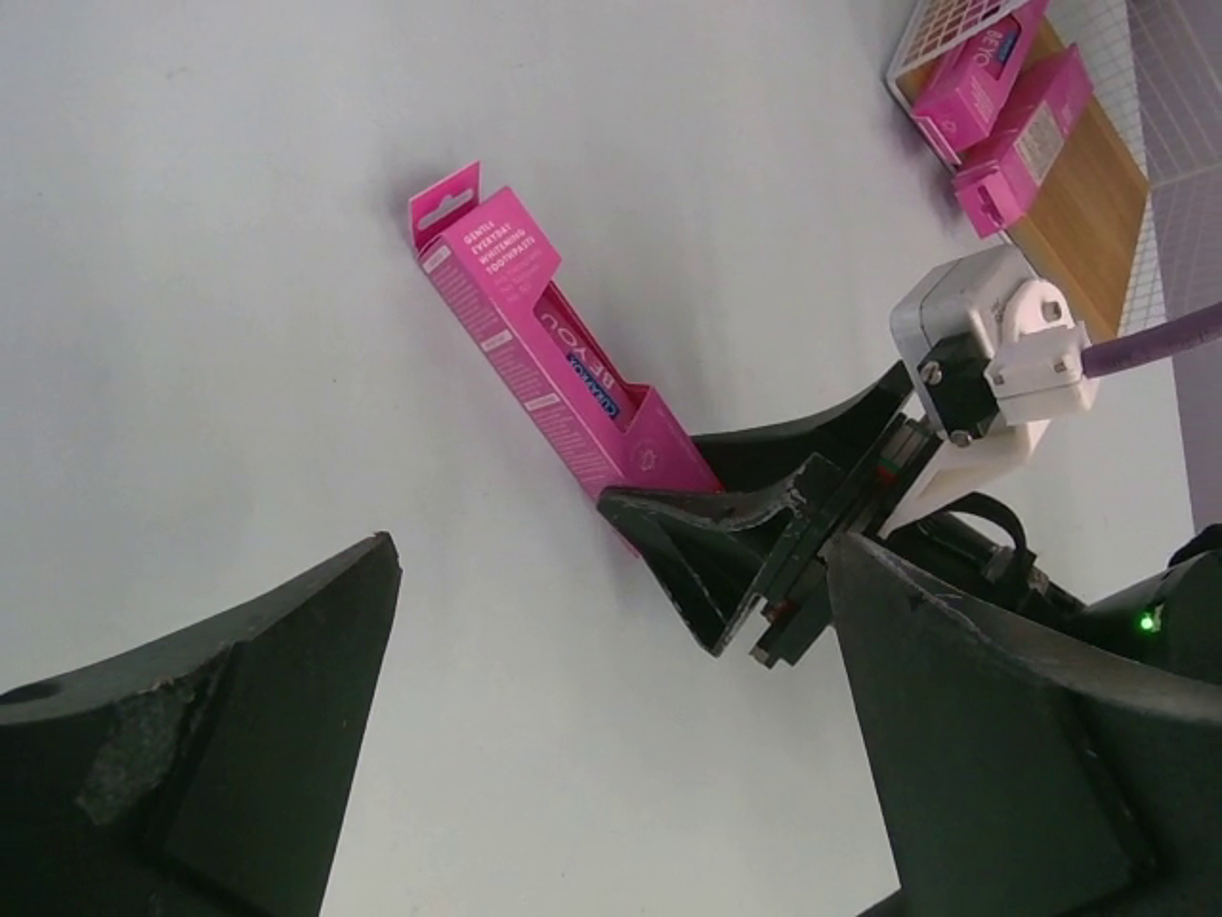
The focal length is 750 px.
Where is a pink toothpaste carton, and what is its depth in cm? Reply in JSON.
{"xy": [957, 109], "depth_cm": 44.1}
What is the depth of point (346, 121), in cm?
28.3
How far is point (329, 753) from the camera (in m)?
0.116
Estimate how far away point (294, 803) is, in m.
0.104
